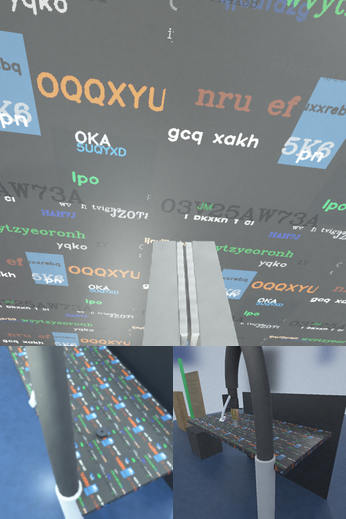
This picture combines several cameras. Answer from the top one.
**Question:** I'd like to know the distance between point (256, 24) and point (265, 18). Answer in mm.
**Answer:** 4 mm

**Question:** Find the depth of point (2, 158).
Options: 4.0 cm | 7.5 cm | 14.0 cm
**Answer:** 14.0 cm

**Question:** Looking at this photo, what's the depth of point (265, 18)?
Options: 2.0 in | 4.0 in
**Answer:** 4.0 in

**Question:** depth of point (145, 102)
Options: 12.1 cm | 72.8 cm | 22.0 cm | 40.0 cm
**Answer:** 12.1 cm

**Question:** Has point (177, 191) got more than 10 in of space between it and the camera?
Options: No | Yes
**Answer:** No

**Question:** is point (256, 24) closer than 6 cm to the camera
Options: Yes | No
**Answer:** No

